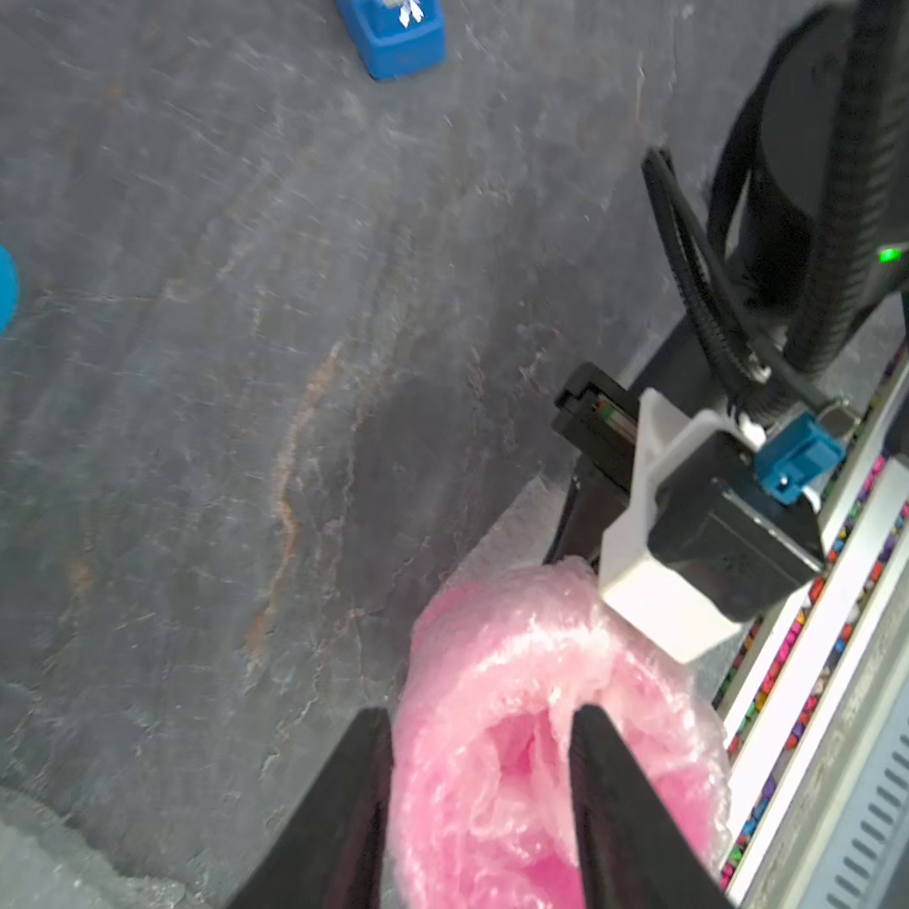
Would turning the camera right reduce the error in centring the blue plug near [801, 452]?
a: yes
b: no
a
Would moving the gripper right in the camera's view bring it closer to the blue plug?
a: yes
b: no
a
